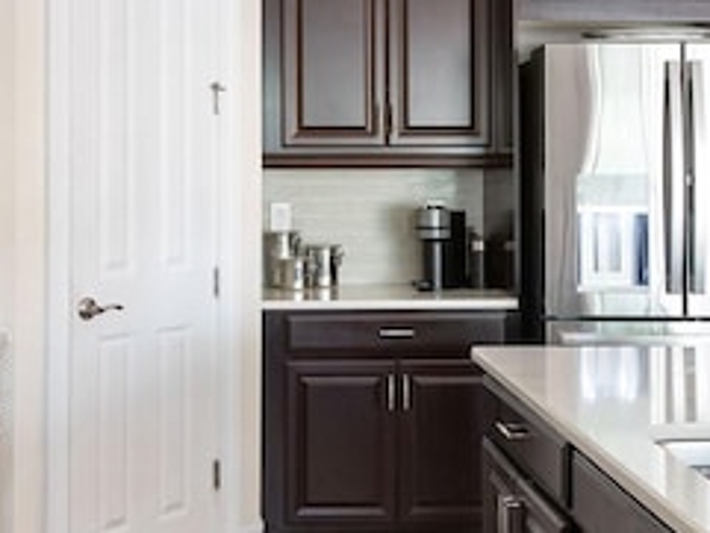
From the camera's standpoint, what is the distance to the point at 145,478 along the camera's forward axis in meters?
3.90

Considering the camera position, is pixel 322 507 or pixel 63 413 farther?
pixel 322 507

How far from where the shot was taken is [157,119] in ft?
12.7

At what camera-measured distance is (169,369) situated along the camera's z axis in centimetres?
397

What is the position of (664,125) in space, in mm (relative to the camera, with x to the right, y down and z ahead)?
(1058, -489, 4248)

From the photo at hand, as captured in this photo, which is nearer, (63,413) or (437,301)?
(63,413)

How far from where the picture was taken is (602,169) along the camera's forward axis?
4262 mm

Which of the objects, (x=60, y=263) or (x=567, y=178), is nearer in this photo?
(x=60, y=263)

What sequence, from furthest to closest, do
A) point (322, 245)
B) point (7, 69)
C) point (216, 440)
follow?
point (322, 245)
point (216, 440)
point (7, 69)

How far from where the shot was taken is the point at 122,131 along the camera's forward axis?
3.76m

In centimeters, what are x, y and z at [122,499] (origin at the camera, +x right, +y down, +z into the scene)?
(-72, 71, 383)

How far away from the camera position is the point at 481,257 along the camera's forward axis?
4829 millimetres

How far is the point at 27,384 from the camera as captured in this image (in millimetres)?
3564

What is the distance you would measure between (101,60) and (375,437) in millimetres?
1714

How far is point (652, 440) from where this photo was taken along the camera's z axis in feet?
7.06

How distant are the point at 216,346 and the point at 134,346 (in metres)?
0.35

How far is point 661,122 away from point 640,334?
73 cm

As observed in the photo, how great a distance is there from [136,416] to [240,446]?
0.48 meters

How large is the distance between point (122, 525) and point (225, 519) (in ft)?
1.52

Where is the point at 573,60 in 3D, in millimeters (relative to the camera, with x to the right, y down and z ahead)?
(746, -709, 4208)

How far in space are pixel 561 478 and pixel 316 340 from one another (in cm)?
214

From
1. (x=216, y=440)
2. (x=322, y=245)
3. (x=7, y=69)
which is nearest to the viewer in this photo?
(x=7, y=69)

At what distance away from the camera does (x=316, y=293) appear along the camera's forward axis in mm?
4670
